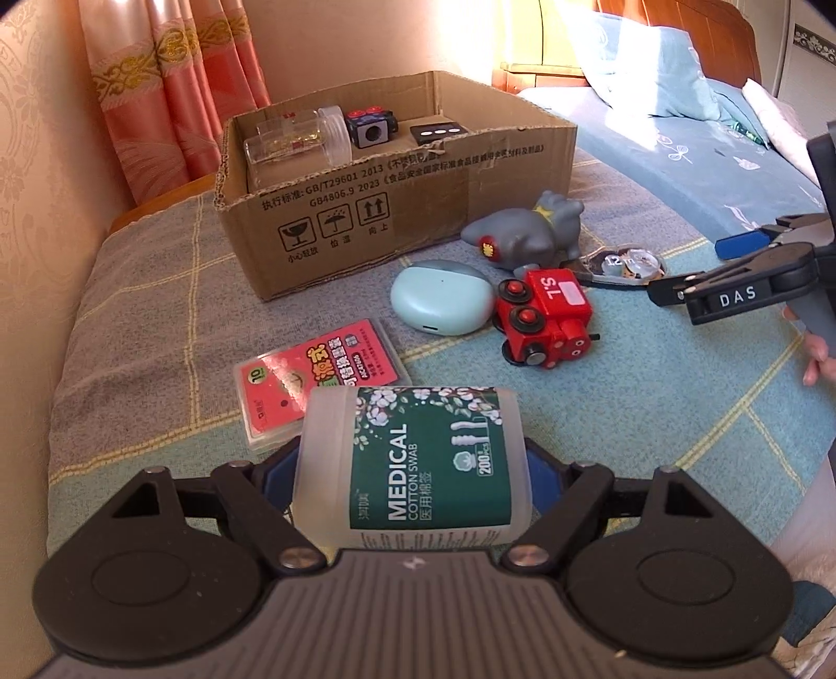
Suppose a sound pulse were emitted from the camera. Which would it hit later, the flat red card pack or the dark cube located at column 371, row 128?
The dark cube
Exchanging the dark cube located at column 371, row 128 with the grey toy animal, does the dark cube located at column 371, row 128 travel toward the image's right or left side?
Right
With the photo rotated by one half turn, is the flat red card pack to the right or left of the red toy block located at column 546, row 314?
Right
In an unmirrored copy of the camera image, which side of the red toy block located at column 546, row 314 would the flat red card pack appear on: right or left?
Left
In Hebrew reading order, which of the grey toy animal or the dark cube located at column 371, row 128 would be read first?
The grey toy animal
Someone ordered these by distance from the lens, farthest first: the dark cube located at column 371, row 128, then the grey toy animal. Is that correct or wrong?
Correct
